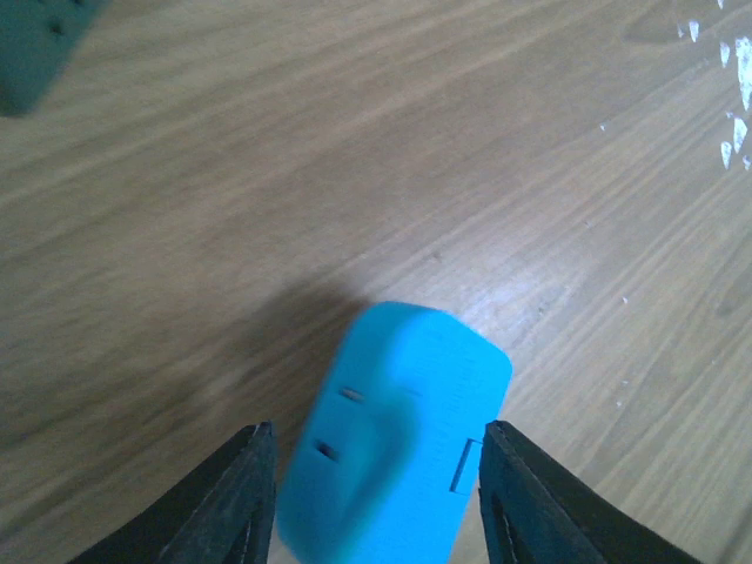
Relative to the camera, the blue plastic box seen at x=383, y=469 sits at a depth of 9.7 cm.
